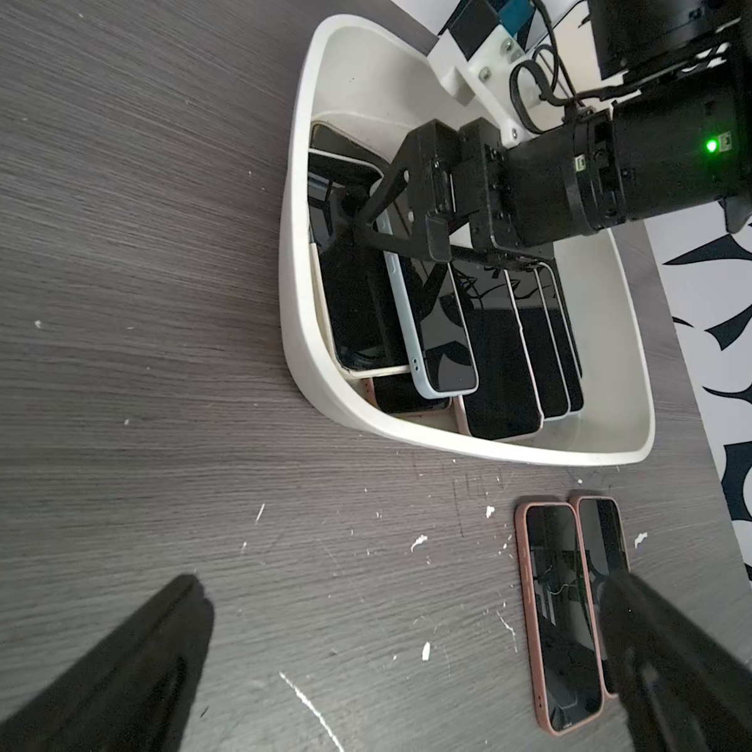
Relative to the jaws, the side-to-side position of the off-white plastic storage box at <371, 89> is 0.019 meters to the left.
The fingertips would come level with the off-white plastic storage box at <371, 89> after a forward move of 0.323 meters.
Looking through the wrist camera, the vertical separation between the gripper's forward line and the off-white plastic storage box at <371, 89> is 0.118 meters up.
